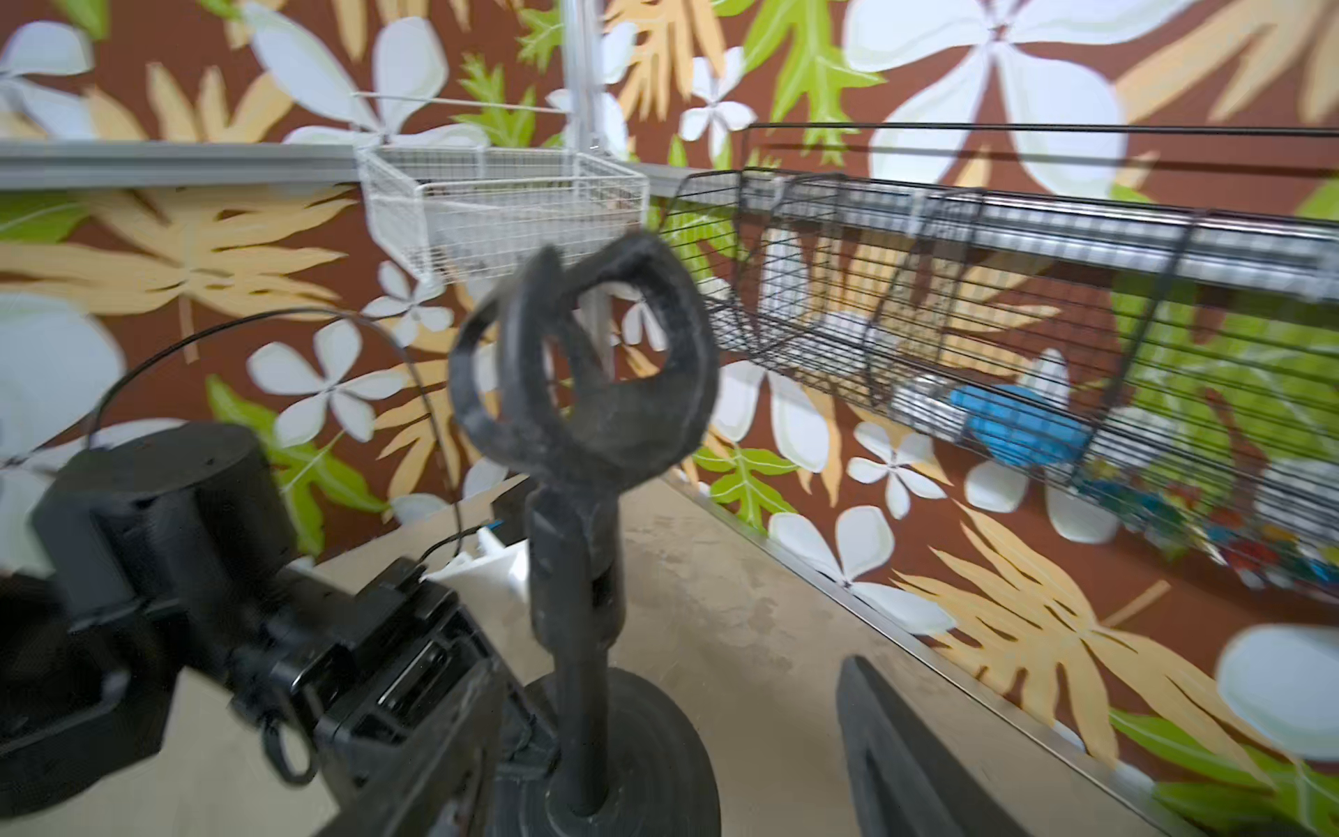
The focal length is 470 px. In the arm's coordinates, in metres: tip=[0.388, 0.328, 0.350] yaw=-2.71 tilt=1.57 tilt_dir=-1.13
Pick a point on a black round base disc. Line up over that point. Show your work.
Black round base disc: at (662, 800)
Where the gripper would land: (669, 686)
Gap right in the picture ~ 0.002 m
Gap up in the picture ~ 0.042 m, ignoring height (the point only appears below the landing spot because of the viewpoint)
Picture right, in the arm's axes = (cos(yaw), sin(yaw)) = (cos(-2.71), sin(-2.71)) = (-0.908, -0.418)
Picture up, in the arm's axes = (-sin(yaw), cos(yaw)) = (0.418, -0.908)
Move = gap right * picture right + gap up * picture up = 0.002 * (-0.908, -0.418) + 0.042 * (0.418, -0.908) = (0.016, -0.039) m
New position = tip + move = (0.388, 0.328) + (0.016, -0.039) = (0.404, 0.289) m
Length of the move = sqrt(0.016**2 + (-0.039)**2) = 0.042 m
Lined up before the move (within 0.02 m)? 0.042 >= 0.02, so no
